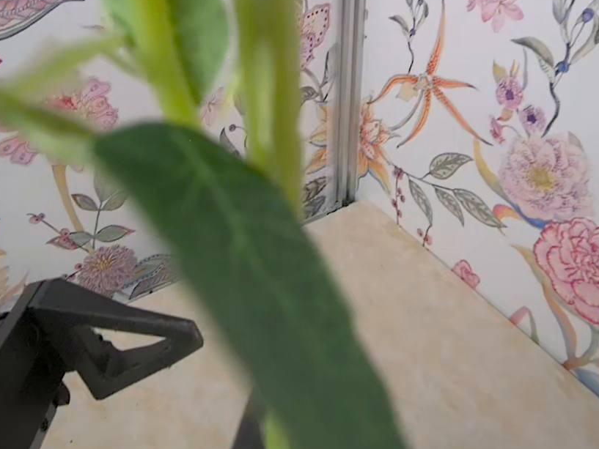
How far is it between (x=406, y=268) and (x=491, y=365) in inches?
7.33

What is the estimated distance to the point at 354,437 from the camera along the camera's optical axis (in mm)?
66

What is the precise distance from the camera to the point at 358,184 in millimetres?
955

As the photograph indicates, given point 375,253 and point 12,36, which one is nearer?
point 12,36

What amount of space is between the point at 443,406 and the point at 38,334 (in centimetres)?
53.5

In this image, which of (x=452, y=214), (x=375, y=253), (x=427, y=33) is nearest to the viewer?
(x=427, y=33)

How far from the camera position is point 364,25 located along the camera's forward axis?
0.785m

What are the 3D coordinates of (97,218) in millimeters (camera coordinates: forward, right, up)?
(733, -303, 13)

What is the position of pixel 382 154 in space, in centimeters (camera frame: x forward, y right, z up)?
(85.8, 14.3, 12.0)

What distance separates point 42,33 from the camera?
0.554m

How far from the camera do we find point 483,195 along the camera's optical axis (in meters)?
0.699

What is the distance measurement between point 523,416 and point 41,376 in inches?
22.82

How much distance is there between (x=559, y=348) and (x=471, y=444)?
179 mm

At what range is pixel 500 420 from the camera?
639 mm

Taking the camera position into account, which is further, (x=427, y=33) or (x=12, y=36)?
(x=427, y=33)

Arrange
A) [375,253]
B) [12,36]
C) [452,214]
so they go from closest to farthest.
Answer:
[12,36] < [452,214] < [375,253]

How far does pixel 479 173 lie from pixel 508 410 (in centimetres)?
27.7

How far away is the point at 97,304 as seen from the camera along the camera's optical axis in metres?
0.240

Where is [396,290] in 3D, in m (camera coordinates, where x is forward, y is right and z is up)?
(0.788, 0.147, -0.088)

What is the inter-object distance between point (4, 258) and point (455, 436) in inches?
24.38

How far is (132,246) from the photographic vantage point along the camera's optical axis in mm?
795

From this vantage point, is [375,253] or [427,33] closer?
[427,33]

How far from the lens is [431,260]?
83.2 cm
